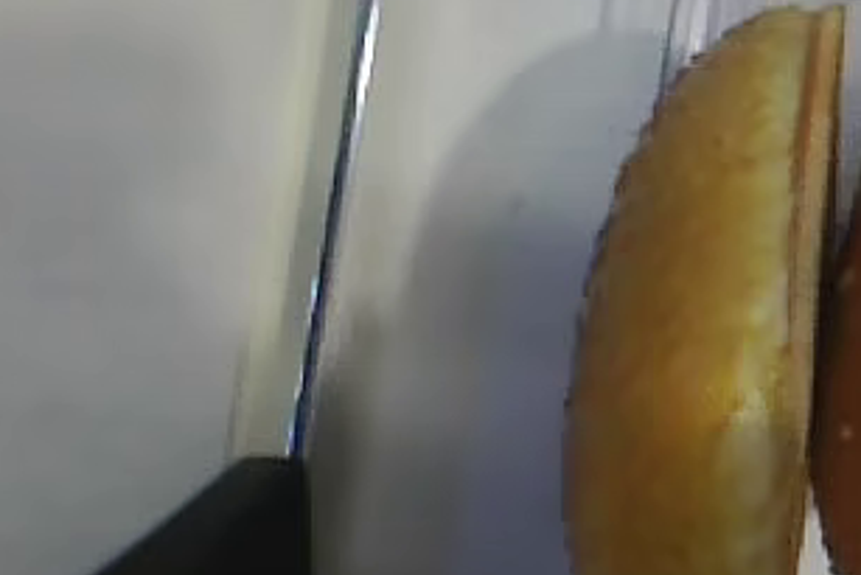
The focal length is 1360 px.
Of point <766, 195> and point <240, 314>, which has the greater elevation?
point <766, 195>
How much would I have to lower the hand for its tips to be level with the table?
12.4 cm
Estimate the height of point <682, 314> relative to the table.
9.9 cm
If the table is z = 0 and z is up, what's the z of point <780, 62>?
8.3 cm
